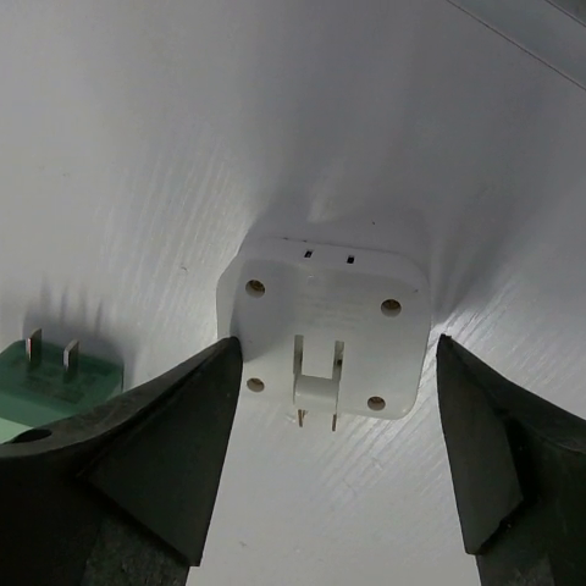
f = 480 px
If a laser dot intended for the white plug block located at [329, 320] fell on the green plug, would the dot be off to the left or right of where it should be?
left
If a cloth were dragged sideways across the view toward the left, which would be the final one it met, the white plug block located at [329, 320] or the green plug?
the green plug
